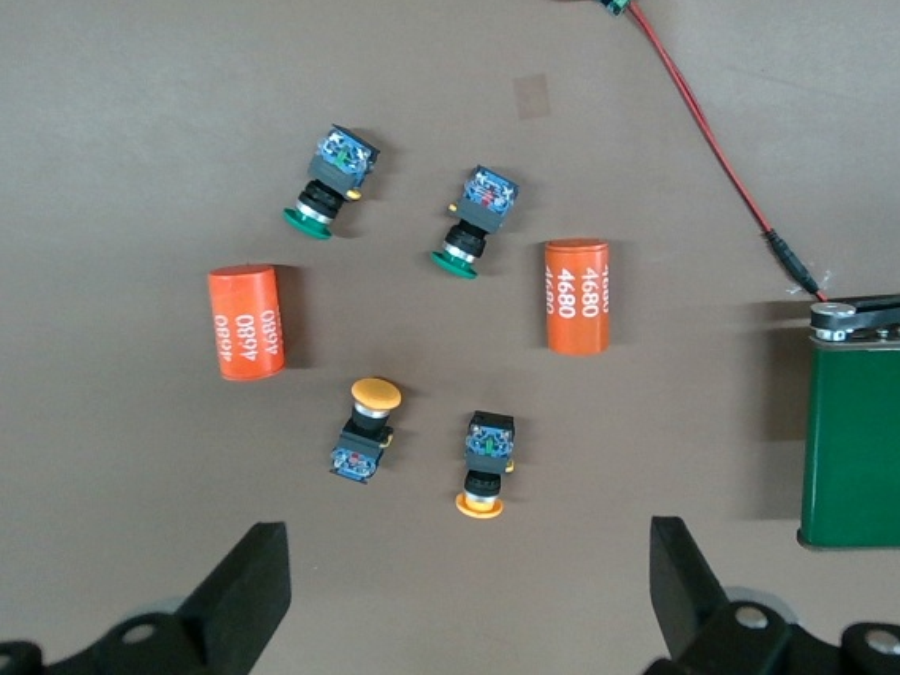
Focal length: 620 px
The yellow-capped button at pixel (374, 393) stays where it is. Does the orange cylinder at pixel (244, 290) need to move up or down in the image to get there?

down

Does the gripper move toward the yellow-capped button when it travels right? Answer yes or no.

no

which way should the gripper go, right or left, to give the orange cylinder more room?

right

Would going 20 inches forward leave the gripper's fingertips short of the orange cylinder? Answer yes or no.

no

